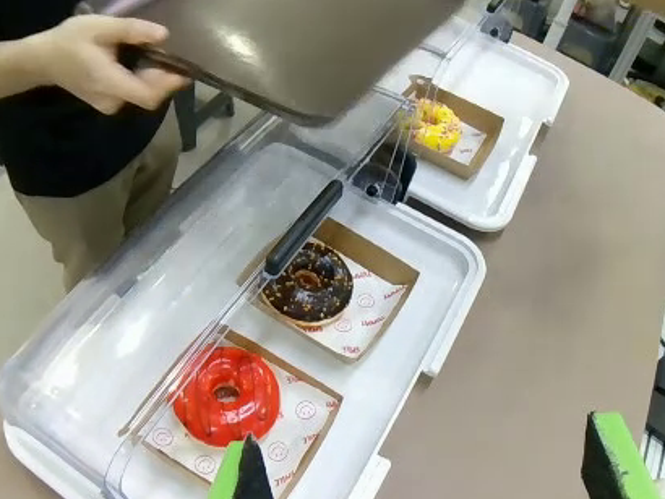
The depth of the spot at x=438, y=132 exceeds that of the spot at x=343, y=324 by 18.1cm.
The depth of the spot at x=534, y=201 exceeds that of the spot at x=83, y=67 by 34.7cm.
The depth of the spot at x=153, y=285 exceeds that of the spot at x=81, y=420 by 8.7cm.
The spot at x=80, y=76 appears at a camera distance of 41.0cm.
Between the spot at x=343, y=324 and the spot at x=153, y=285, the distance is 19.1cm.
